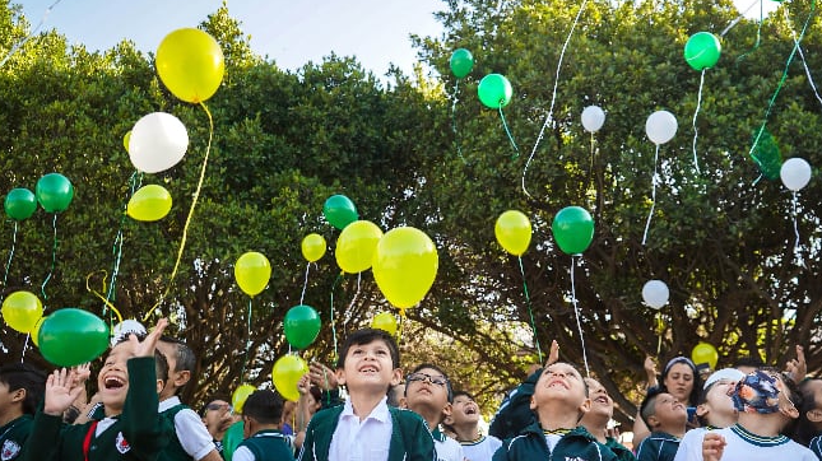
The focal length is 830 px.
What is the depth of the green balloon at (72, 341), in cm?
364.1
